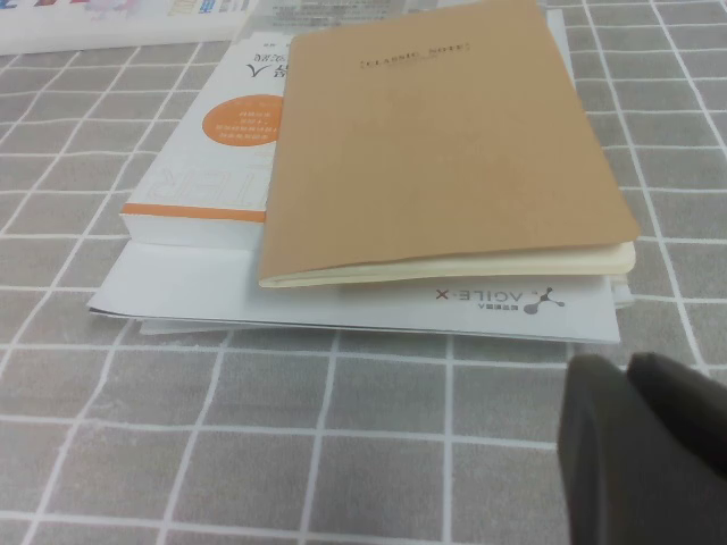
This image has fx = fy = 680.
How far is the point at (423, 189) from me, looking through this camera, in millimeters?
294 mm.
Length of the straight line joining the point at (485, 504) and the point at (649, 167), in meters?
The distance is about 0.224 m.
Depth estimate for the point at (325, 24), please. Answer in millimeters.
I'd say 454 mm.
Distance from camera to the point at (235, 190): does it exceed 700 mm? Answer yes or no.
No
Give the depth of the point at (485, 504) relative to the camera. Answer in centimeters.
23.8 cm or so.
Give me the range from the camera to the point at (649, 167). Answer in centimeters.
The camera is 37.2 cm from the point at (649, 167).
